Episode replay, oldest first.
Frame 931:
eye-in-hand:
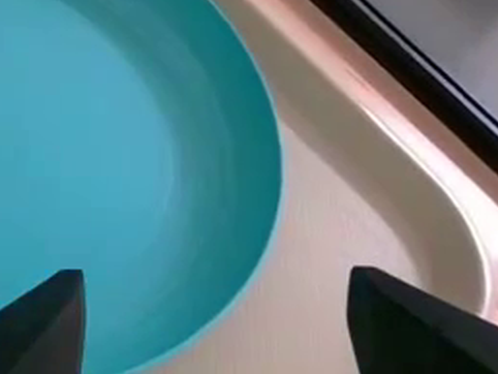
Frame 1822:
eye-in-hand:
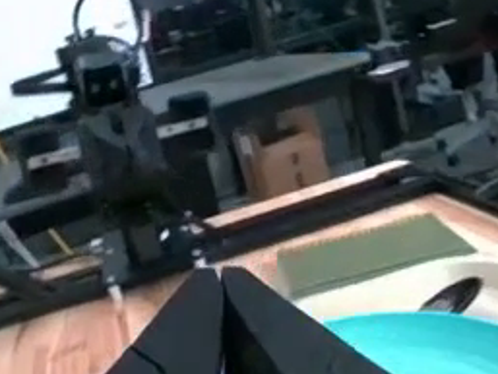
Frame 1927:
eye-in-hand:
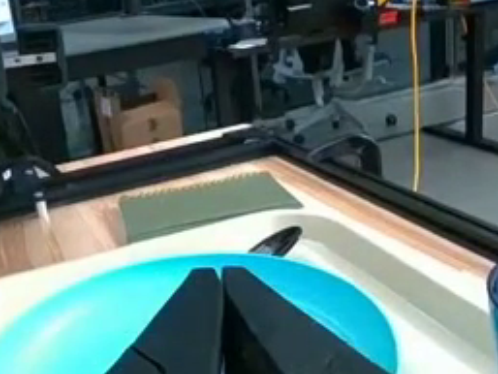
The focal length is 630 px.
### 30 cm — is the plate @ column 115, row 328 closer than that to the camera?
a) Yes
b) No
b) No

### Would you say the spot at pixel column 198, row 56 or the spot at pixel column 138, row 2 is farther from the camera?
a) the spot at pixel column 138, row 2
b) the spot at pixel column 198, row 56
a) the spot at pixel column 138, row 2

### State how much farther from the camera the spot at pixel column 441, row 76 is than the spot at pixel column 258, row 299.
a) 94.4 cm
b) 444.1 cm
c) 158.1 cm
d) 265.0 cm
b) 444.1 cm

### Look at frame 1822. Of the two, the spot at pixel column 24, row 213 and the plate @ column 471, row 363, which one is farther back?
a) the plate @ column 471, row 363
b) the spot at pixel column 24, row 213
b) the spot at pixel column 24, row 213

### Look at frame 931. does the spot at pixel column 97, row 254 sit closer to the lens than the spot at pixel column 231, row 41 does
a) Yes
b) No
a) Yes

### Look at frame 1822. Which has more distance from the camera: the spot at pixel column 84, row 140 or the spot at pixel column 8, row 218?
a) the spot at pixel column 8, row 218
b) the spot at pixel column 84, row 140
a) the spot at pixel column 8, row 218

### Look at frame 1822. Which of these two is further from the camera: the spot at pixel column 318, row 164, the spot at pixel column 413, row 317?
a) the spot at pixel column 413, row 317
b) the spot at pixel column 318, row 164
b) the spot at pixel column 318, row 164

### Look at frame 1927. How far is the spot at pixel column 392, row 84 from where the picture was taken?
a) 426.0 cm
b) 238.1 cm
a) 426.0 cm

